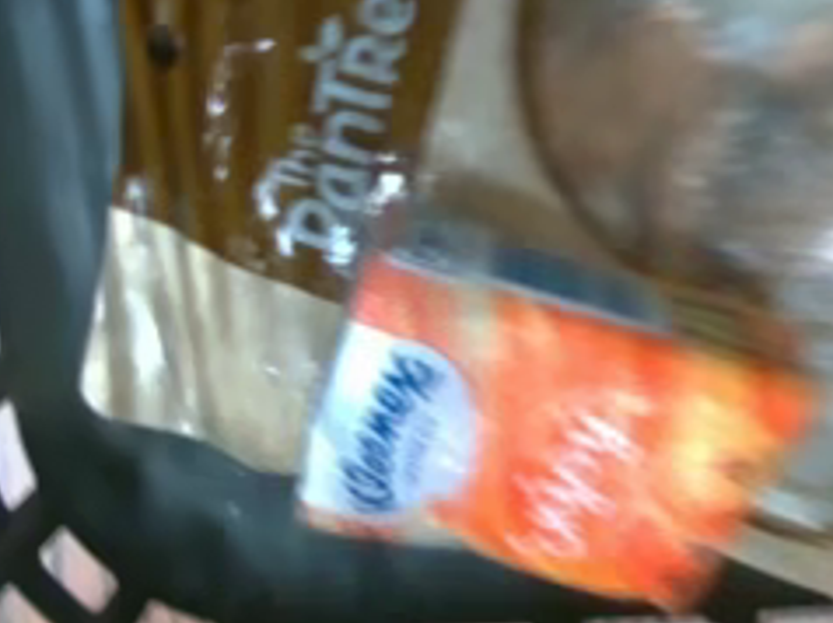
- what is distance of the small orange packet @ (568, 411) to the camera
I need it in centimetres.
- 18.0 centimetres or so.
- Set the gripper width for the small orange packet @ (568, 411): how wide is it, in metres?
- 0.071 metres
